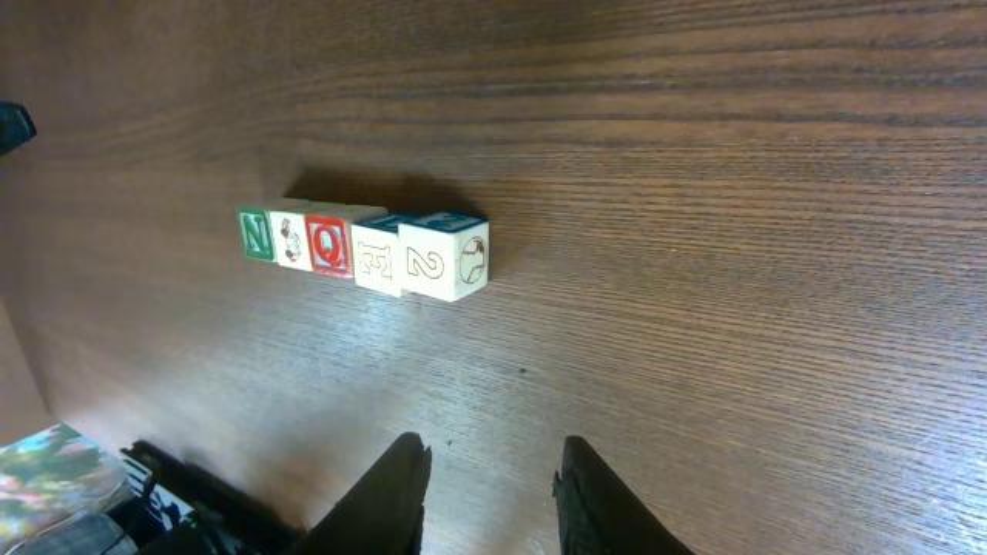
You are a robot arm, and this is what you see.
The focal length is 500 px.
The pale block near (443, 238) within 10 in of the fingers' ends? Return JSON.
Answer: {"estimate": true}
